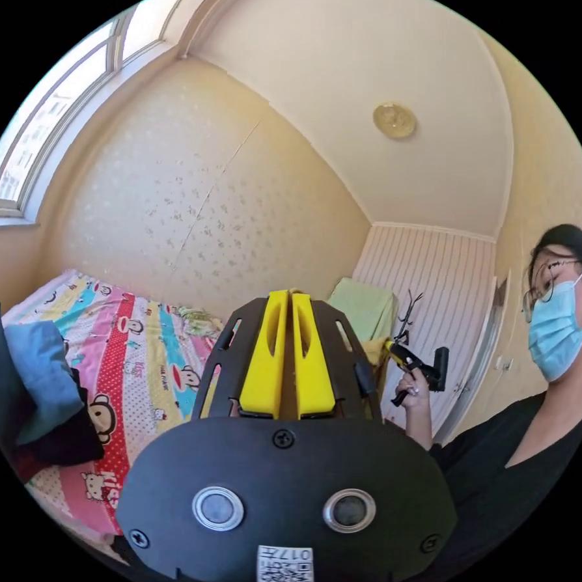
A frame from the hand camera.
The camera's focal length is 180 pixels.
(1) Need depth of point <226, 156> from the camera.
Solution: 4.9 ft
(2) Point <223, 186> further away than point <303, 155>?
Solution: No
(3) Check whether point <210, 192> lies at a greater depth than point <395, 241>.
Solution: No
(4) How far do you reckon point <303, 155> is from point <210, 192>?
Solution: 4.3 ft
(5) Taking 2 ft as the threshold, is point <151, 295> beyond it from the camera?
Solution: Yes
